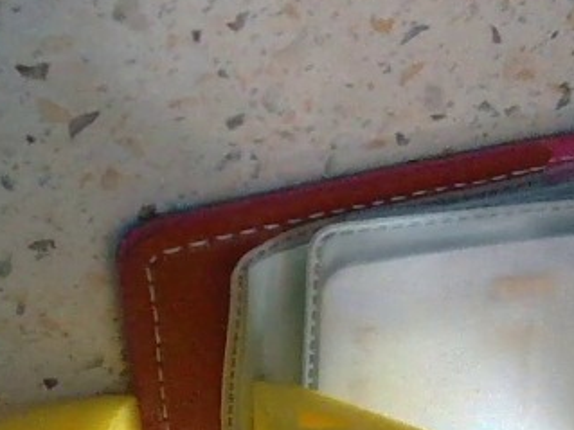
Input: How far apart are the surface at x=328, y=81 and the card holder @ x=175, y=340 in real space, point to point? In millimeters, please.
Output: Looks like 35 mm.
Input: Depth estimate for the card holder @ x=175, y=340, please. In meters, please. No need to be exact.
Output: Roughly 0.08 m from the viewpoint.
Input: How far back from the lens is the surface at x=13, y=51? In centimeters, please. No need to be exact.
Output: I'd say 7 cm.
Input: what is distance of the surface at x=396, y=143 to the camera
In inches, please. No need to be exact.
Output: I'd say 4 in.
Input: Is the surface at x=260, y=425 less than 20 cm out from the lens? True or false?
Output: true
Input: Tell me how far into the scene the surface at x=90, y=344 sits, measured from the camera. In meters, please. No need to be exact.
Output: I'd estimate 0.08 m.
